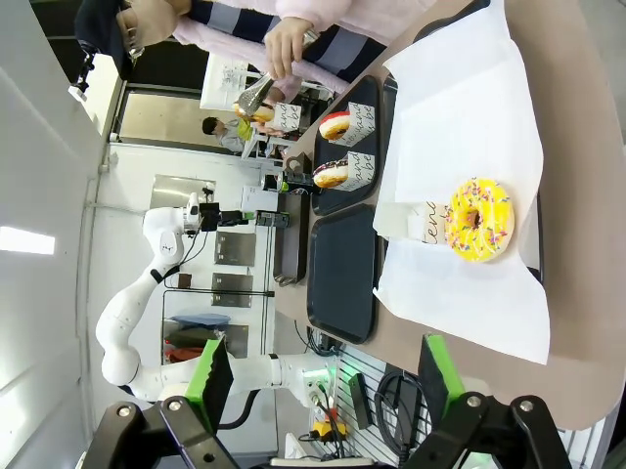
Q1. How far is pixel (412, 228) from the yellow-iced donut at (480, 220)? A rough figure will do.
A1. Roughly 10 cm

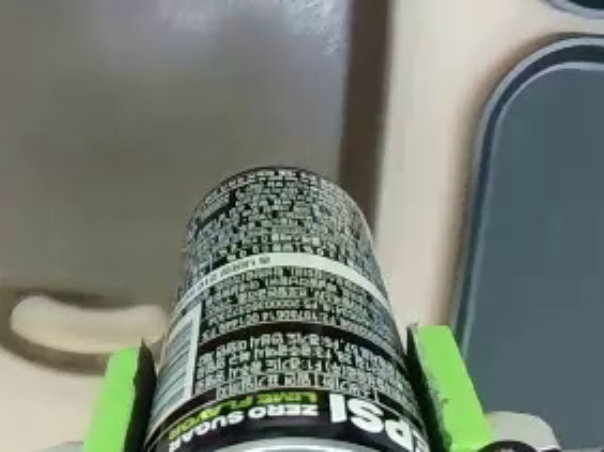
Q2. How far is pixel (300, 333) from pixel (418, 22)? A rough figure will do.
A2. Roughly 28 cm

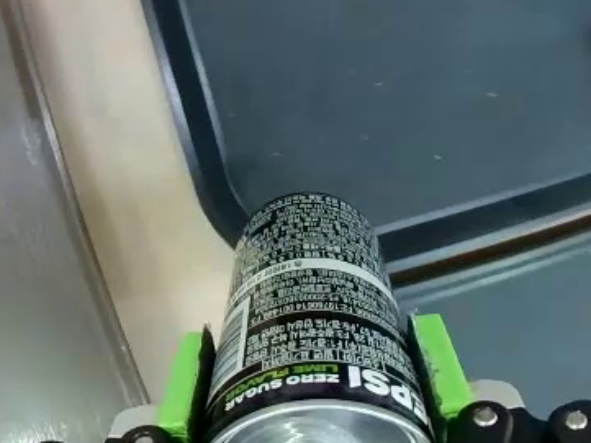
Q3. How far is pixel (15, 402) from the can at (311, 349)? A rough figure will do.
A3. Roughly 24 cm

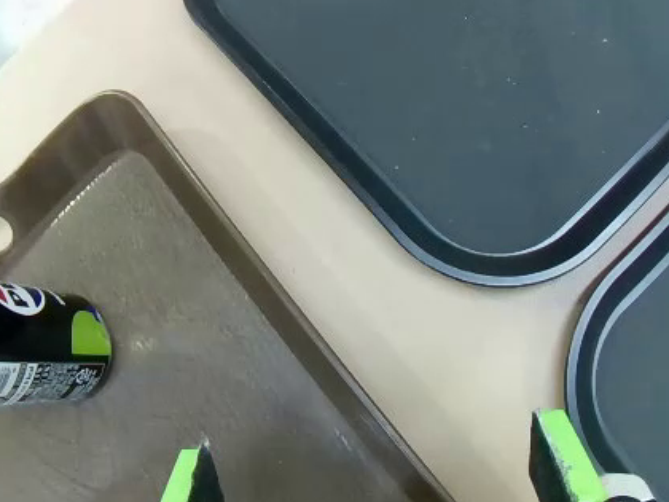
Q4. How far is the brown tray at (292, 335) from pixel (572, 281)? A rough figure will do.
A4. Roughly 12 cm

